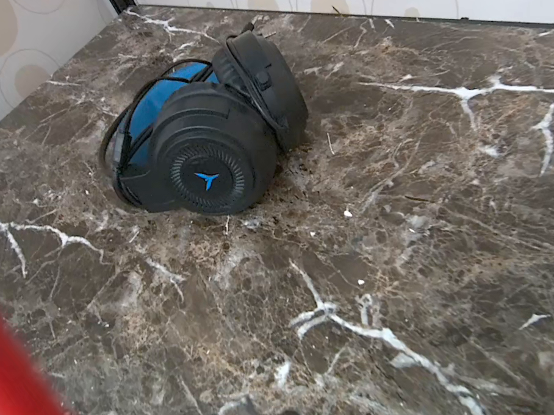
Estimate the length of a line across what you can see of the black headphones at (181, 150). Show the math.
Real size ≈ 17.3 cm
Edge pixels: (113, 186), (299, 89)
Apparent size = √((299 − 113)² + (186 − 89)²) = 210 px
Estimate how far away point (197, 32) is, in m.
0.583
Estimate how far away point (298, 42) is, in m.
0.483
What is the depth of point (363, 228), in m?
0.307
